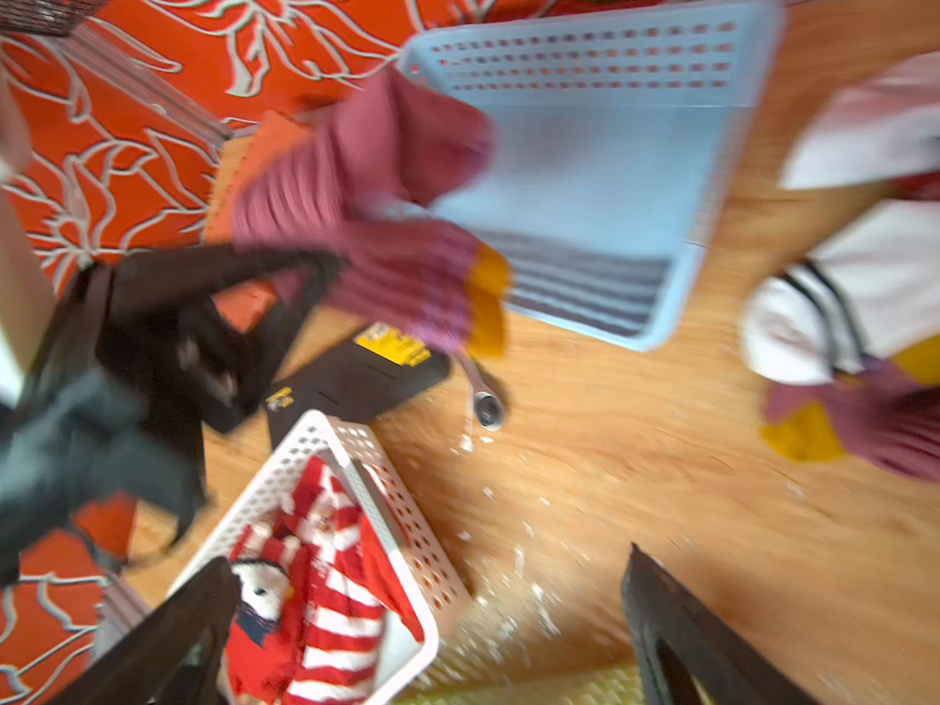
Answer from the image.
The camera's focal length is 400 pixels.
How far do the fingertips need to slide left or right to match up with the blue basket at (620, 98)? (Unit: cm) A rough figure will do. Answer: Right: 16 cm
In the eye-in-hand camera, how far vertically is the blue basket at (620, 98) from the gripper's approach line? (Unit: cm) A rough figure will do. Answer: Up: 11 cm
Distance from the jaw tips to the blue basket at (620, 98) along the approach axis? (Unit: cm) A rough figure will do. Answer: 34 cm
